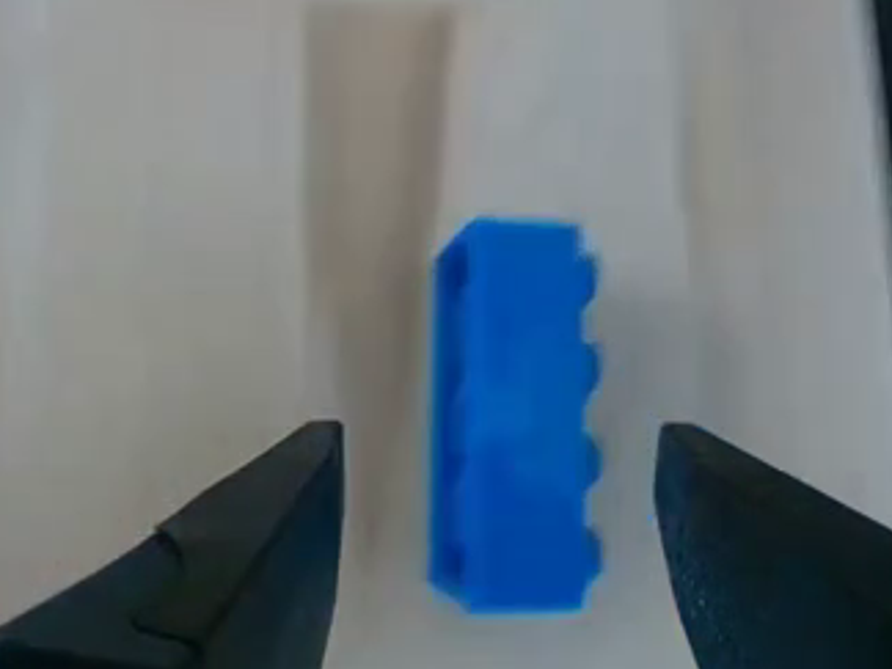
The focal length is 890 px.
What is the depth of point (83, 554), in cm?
15.9
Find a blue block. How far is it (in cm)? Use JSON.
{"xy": [513, 417], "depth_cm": 14.7}
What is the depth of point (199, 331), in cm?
17.0
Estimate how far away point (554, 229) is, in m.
0.153
